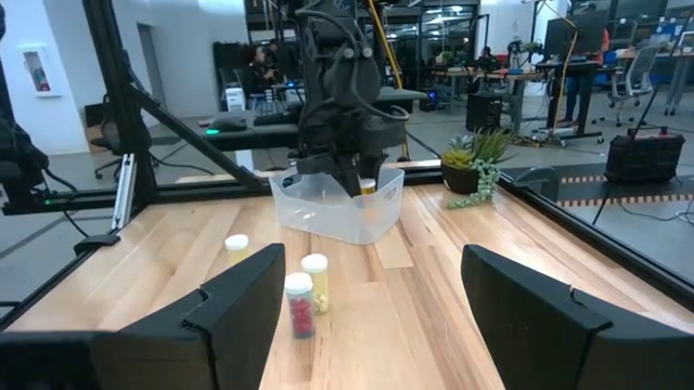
As pictured, are the gripper fingers to the right or the left of the small medicine bottle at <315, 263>? right
Which direction in the image should the round white cap at <236, 242> move to be in line with the gripper? Say right or left. right
